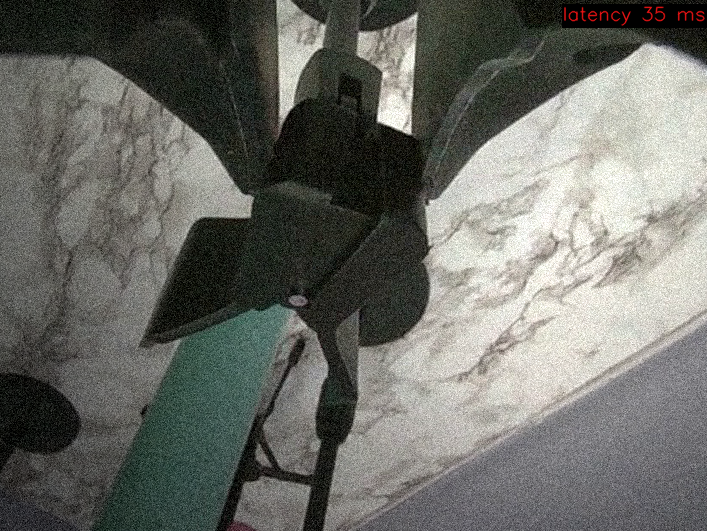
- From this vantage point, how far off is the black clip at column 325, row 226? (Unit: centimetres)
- 12.4cm
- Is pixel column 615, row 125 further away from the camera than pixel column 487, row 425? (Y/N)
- N
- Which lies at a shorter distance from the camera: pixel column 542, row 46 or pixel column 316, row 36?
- pixel column 542, row 46
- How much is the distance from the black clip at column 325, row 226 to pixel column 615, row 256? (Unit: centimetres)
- 41.6cm
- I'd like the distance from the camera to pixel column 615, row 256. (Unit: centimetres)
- 49.2cm
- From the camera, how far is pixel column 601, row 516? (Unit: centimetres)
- 50.3cm
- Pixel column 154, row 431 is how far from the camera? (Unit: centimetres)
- 19.3cm
